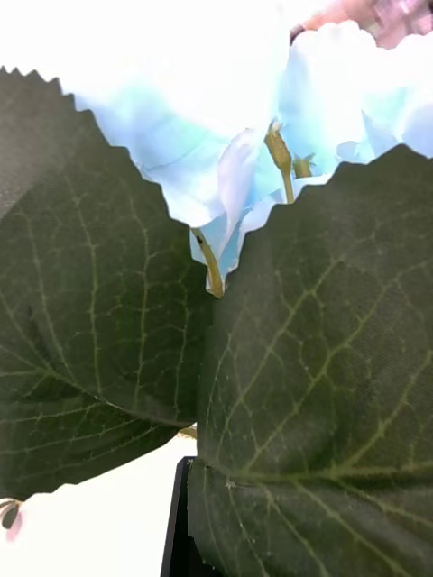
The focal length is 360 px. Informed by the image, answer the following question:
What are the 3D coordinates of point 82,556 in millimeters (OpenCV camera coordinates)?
(-161, 333, 437)

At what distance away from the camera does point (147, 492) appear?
0.46 meters

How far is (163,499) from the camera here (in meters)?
0.44

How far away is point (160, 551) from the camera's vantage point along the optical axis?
1.292 feet

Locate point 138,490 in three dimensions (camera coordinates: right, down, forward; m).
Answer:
(-0.098, 0.269, 0.470)

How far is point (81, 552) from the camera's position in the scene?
0.44 meters

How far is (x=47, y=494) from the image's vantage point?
1.804 feet

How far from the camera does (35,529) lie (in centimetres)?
50.8

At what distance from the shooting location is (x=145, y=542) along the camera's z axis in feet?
1.34

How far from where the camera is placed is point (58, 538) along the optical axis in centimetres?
47.7

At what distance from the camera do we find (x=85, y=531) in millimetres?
464

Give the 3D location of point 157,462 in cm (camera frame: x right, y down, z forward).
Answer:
(-7.6, 24.0, 49.1)
